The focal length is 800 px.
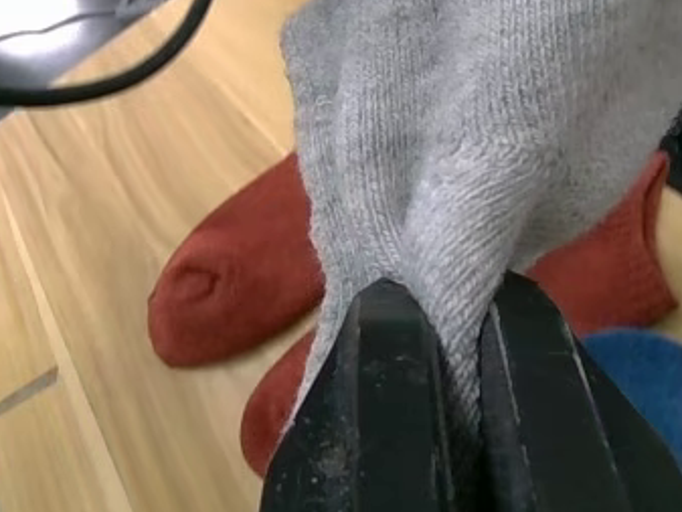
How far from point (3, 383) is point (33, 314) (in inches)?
1.53

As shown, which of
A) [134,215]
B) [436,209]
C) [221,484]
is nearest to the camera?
[436,209]

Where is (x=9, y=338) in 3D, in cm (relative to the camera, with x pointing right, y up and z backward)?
(-16.6, -4.1, -40.5)

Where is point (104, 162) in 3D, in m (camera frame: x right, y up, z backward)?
(-0.136, 0.054, -0.458)

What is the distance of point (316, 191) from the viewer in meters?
0.11

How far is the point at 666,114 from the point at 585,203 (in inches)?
0.59

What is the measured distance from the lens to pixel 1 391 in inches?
15.17

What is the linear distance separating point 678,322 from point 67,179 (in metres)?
0.34

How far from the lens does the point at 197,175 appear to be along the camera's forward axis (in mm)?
419

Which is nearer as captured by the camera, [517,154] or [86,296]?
[517,154]

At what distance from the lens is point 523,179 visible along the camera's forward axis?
88mm

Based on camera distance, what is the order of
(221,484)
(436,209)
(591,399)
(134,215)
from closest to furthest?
(591,399), (436,209), (221,484), (134,215)

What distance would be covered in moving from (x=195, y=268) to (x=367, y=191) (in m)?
0.27

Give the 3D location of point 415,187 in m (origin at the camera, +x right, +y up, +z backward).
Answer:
(0.009, 0.009, -0.097)

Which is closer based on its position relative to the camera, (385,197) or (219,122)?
(385,197)

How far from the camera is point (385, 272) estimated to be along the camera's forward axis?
0.311ft

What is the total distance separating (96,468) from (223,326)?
8.0 cm

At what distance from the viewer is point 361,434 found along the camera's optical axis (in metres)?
0.07

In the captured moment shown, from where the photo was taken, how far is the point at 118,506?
32.7cm

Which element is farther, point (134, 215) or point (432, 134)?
point (134, 215)

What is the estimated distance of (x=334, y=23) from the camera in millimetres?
107

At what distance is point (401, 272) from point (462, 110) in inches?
0.80

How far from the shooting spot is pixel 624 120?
3.64 inches
